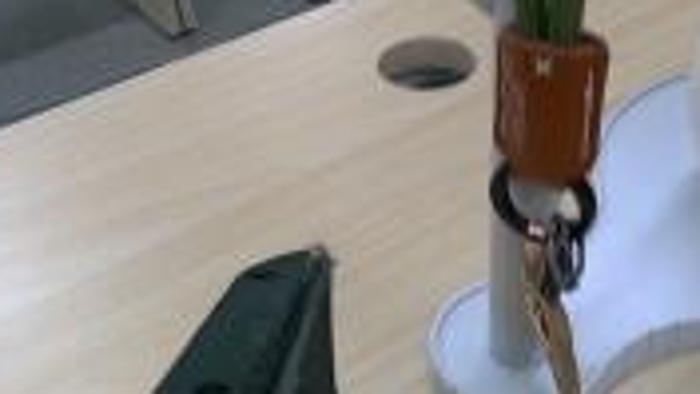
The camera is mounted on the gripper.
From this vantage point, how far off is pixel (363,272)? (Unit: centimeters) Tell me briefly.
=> Close to 33.3 centimeters.
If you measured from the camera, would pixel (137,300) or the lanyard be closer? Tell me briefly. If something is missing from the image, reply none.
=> It's the lanyard.
